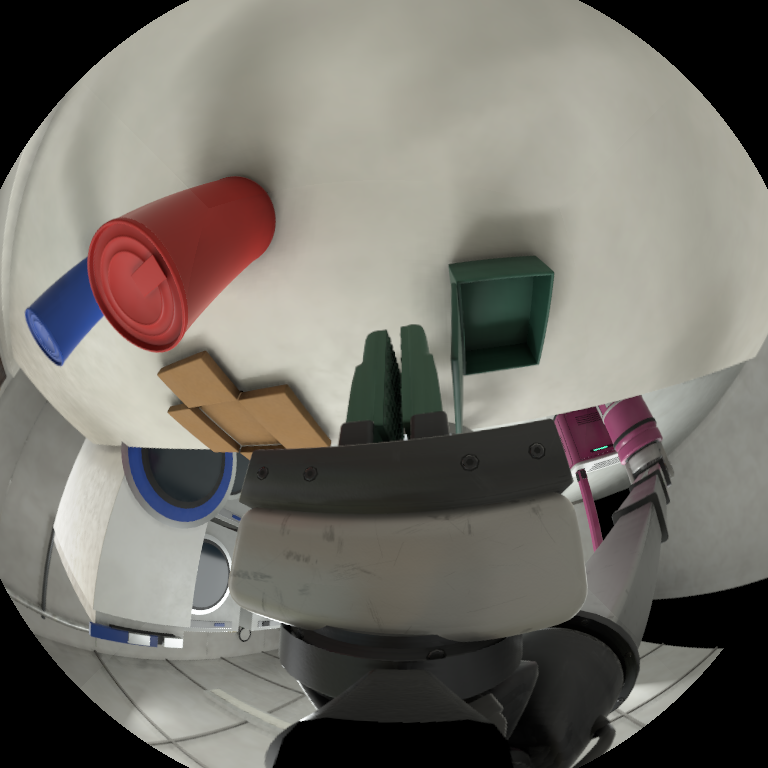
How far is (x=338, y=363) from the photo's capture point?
0.920ft

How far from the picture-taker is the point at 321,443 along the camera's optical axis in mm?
379

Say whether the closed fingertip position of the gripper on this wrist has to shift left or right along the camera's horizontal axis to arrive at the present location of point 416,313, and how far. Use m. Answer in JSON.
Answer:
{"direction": "right", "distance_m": 0.021}

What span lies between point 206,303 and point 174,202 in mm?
62

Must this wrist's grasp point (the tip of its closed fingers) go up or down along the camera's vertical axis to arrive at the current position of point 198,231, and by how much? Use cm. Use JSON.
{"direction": "up", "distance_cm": 6.1}

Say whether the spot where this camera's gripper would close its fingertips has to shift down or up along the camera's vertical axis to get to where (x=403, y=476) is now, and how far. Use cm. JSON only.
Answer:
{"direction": "down", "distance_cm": 3.7}

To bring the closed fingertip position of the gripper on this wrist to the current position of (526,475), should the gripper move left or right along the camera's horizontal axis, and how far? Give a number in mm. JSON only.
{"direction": "right", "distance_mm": 25}

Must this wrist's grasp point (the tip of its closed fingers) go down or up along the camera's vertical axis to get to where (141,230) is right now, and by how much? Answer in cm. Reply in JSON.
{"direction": "up", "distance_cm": 4.9}

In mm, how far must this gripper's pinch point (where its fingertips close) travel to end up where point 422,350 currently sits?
30

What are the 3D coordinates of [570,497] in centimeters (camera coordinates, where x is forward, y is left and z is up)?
(393.1, -375.4, -228.4)

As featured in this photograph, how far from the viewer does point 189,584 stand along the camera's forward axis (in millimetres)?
641

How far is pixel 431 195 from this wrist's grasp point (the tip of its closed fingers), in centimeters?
12.7

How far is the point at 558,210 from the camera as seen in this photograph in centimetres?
14.2

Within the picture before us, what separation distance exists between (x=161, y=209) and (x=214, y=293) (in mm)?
60

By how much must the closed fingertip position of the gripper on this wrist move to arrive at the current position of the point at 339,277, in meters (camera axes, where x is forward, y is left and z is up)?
(0.075, 0.047, 0.076)

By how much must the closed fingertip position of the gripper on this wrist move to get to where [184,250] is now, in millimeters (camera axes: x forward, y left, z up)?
(-49, 99, 46)

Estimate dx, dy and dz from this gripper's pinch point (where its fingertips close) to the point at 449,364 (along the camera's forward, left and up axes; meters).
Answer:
(0.146, -0.062, 0.008)

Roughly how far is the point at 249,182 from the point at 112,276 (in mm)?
118

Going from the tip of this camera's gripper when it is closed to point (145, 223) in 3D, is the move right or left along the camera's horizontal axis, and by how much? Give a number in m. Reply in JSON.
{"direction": "left", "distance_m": 0.111}

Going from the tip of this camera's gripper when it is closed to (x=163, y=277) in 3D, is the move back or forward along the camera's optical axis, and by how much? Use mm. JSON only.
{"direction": "back", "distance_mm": 51}
